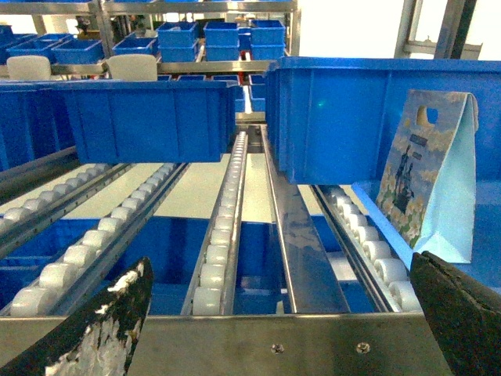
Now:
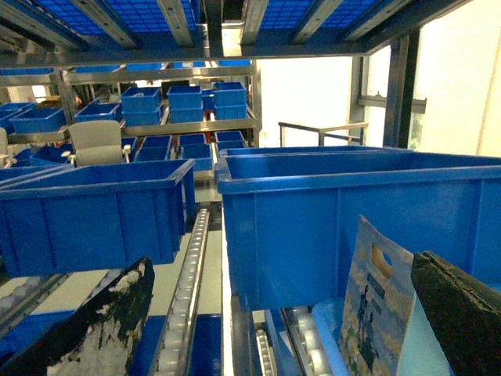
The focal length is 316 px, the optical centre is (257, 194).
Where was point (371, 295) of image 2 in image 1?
[412, 150]
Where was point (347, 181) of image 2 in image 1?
[398, 65]
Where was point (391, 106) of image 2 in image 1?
[444, 31]
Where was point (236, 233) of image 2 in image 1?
[291, 110]
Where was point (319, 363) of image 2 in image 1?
[356, 221]
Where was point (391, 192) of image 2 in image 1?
[438, 81]
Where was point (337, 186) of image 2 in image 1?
[389, 69]
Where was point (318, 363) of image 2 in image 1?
[356, 222]
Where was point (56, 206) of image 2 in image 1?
[121, 99]
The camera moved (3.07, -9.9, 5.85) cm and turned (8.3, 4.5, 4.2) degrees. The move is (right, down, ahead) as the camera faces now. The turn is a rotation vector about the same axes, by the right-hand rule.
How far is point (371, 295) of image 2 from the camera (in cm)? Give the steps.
In image 1: (412, 150)
Lens distortion: small
Corrected for the turn = (412, 150) rotated by (-8.3, -4.5, -4.2) degrees = (379, 187)
Disparity in y = 187 - 295 = -108 px
Pixels from centre = 187 - 194 = -7 px
Depth = (focal length · move down - pixels from centre · move ahead) / disparity = (316 · (-9.9) - (-7) · 5.85) / (-108) = (-3128.4 - (-40.95)) / (-108) = -3087.45 / (-108) = 28.6 cm
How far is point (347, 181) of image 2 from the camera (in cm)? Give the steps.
In image 1: (398, 65)
Lens distortion: small
Corrected for the turn = (398, 65) rotated by (-8.3, -4.5, -4.2) degrees = (356, 110)
Disparity in y = 110 - 181 = -71 px
Pixels from centre = 110 - 194 = -84 px
Depth = (focal length · move down - pixels from centre · move ahead) / disparity = (316 · (-9.9) - (-84) · 5.85) / (-71) = (-3128.4 - (-491.4)) / (-71) = -2637 / (-71) = 37.1 cm
